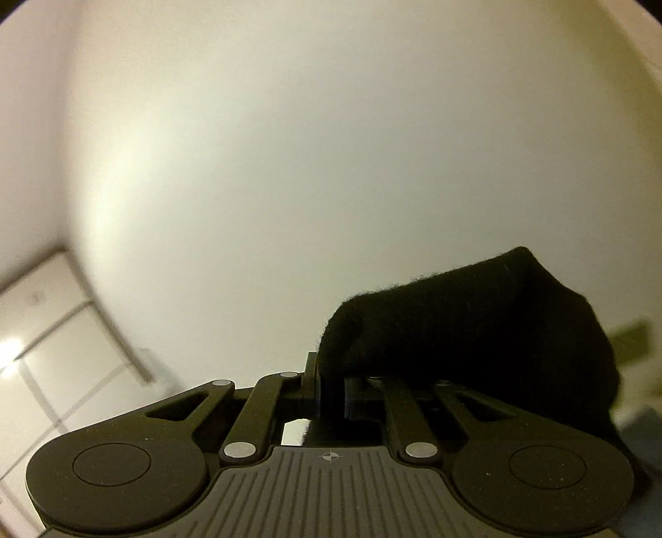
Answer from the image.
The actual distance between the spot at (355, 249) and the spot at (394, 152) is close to 20 cm.
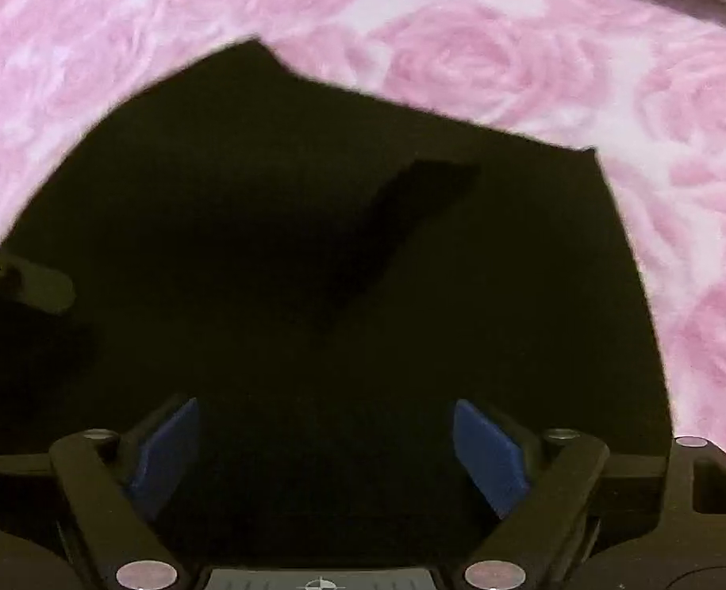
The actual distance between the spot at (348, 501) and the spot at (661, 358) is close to 13 cm.
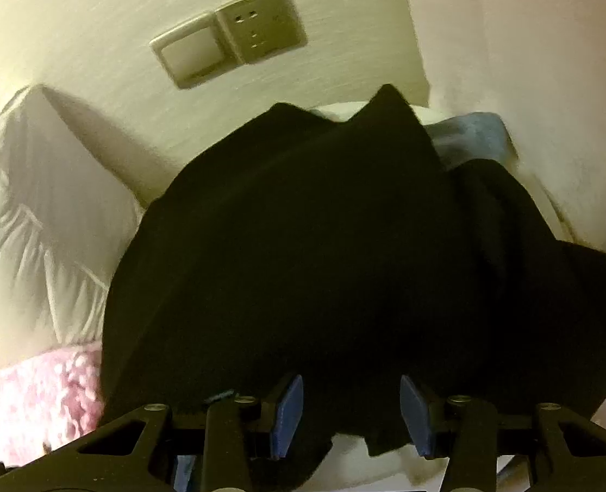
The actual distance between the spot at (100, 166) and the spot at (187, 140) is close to 15 cm.
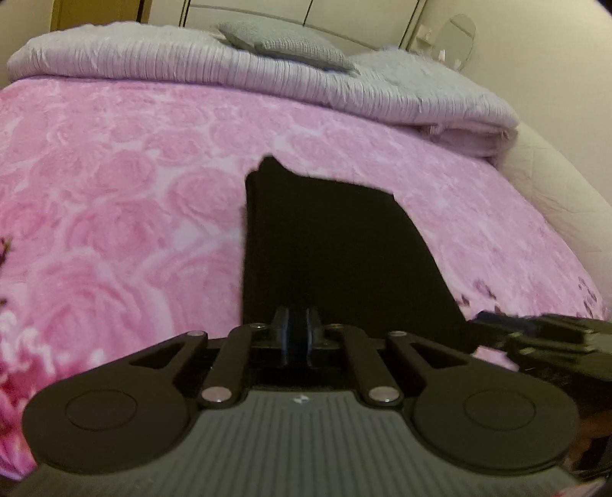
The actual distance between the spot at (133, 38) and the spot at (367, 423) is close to 98 cm.
